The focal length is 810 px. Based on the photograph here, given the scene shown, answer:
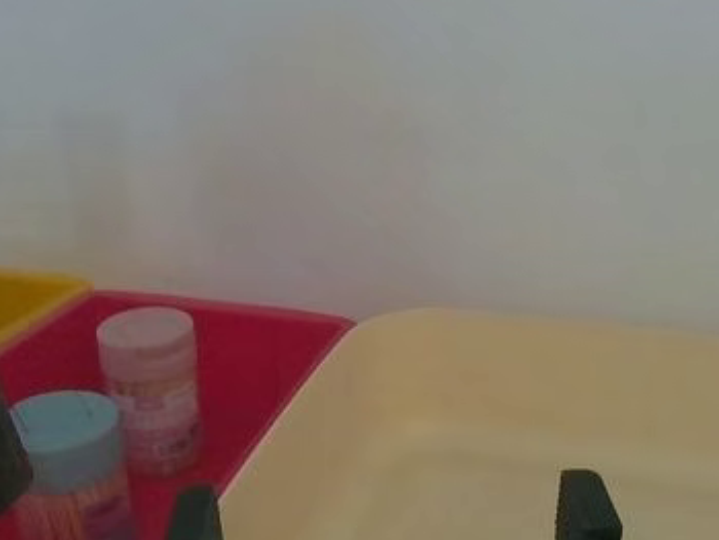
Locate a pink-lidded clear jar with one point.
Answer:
[148,380]

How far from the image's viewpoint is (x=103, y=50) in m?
0.514

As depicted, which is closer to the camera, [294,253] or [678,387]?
[678,387]

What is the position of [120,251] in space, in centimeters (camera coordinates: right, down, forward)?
(-16.5, -1.2, 56.1)

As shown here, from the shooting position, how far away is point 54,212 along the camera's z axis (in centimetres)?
56.9

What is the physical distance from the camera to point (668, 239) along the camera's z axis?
1.441 ft

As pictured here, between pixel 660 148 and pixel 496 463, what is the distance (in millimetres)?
187

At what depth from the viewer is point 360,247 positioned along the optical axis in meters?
0.502

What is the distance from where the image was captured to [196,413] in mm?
425

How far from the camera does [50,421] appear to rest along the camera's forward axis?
0.322m

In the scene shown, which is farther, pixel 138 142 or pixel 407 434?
pixel 138 142

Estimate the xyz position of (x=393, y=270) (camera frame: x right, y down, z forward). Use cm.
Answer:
(2.1, 0.1, 50.0)

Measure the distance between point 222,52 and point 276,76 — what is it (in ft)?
0.118

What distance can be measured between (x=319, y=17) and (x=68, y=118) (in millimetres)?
190

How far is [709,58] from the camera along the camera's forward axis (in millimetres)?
401

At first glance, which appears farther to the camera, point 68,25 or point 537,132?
point 68,25

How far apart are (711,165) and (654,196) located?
32 millimetres

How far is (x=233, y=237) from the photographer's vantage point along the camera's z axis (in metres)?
0.528
